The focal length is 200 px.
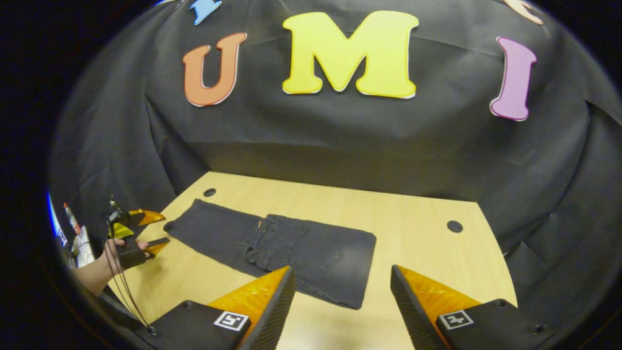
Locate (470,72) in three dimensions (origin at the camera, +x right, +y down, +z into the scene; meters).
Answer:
(0.162, -0.133, 0.133)

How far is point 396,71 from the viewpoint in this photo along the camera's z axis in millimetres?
173

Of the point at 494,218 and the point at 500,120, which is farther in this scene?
the point at 494,218

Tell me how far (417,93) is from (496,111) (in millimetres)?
104

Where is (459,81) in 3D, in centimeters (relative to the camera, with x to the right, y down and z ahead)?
(15.4, -12.3, 14.8)

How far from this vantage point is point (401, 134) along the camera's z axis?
218mm

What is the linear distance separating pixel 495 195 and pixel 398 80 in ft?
0.788

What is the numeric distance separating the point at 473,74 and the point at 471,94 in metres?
0.029

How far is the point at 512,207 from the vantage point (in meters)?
0.183

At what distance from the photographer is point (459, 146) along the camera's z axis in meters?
0.194

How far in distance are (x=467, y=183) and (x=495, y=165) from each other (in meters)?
0.055

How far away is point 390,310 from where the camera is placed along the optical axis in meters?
0.135

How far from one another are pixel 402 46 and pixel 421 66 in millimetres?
33

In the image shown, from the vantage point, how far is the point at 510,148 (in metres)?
0.156

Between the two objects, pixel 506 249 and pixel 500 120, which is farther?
pixel 506 249

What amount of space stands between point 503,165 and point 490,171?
0.99 inches

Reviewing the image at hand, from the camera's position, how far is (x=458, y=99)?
16.2cm

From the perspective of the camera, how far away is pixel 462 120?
174mm

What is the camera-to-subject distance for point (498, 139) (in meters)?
0.161

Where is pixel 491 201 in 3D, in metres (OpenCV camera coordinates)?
(0.275, 0.041, 0.208)
